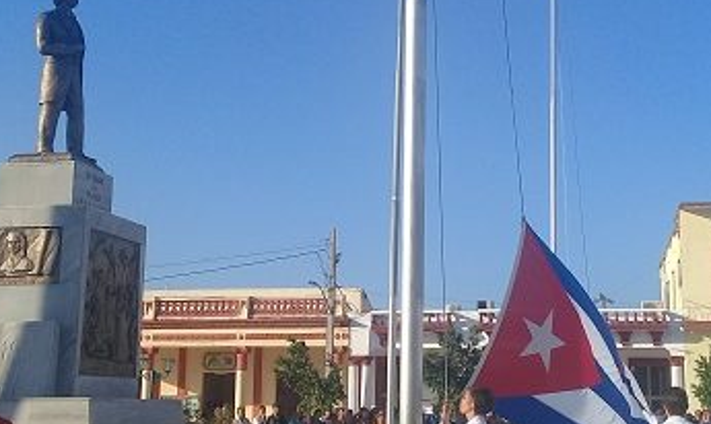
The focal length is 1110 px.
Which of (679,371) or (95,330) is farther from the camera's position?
(679,371)

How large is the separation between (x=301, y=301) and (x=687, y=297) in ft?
43.2

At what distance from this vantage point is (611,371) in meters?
9.11

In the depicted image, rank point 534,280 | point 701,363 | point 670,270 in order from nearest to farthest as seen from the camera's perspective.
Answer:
1. point 534,280
2. point 701,363
3. point 670,270

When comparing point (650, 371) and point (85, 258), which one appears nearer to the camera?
point (85, 258)

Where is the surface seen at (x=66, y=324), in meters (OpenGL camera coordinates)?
(-3.34, -1.30, -13.01)

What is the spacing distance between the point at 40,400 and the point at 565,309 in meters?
6.30

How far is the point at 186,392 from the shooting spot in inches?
1580

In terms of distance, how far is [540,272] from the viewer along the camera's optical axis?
9110mm

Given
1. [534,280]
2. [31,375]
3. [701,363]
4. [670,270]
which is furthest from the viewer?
[670,270]

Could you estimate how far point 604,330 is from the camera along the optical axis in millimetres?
9291

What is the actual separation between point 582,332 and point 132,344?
732 cm

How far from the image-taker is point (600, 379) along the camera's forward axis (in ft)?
29.5

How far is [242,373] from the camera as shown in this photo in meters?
39.2

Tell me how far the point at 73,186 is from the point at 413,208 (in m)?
7.31

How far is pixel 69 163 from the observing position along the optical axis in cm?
1382

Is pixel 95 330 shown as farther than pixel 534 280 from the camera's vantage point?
Yes

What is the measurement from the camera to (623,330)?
1392 inches

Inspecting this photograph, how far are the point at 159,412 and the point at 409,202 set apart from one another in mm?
7516

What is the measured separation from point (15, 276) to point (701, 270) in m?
27.5

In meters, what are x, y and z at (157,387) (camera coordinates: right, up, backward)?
(-6.61, -5.89, -37.45)

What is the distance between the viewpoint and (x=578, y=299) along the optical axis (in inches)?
364

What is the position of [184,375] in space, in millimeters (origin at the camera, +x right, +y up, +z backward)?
(-6171, -5919, -40435)
